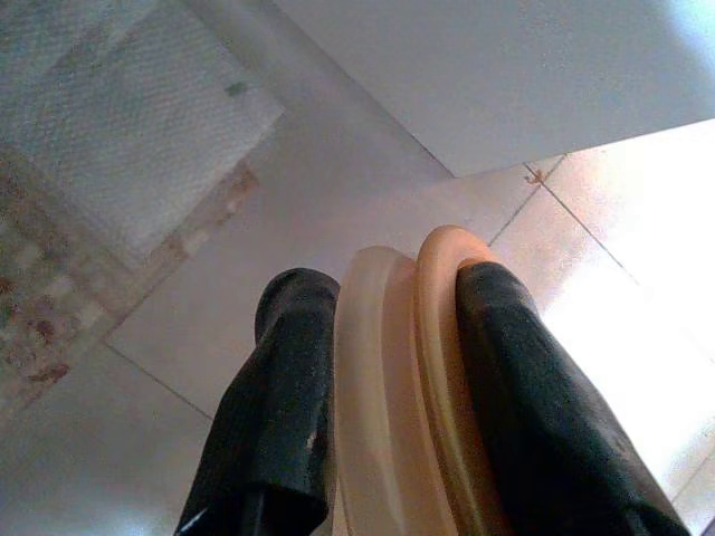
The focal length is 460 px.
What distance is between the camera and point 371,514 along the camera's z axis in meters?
0.058

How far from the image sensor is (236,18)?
0.578 metres

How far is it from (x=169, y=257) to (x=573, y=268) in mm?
610

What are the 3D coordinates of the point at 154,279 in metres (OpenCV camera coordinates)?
(-0.277, 0.012, 0.606)

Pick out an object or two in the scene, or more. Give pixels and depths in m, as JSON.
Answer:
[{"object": "orange-lidded tub", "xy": [415, 381], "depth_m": 0.068}, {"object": "paper-like textured sheet", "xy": [145, 134], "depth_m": 0.575}]

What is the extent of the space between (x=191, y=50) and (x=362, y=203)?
295 millimetres

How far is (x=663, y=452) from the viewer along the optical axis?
0.793m

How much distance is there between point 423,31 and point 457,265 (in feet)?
1.243

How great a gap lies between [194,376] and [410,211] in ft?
1.267

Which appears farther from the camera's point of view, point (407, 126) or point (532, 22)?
point (407, 126)

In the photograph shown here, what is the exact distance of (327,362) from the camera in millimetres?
67

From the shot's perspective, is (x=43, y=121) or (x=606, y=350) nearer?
(x=43, y=121)

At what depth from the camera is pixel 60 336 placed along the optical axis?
1.962 ft

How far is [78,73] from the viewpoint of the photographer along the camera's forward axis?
1.817 ft

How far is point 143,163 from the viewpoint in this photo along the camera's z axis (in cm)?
58.0

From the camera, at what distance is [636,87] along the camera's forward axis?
0.291m

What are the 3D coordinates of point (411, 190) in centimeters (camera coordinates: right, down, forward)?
(7.3, -11.6, 65.6)

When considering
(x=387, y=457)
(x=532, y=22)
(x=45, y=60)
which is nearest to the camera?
(x=387, y=457)
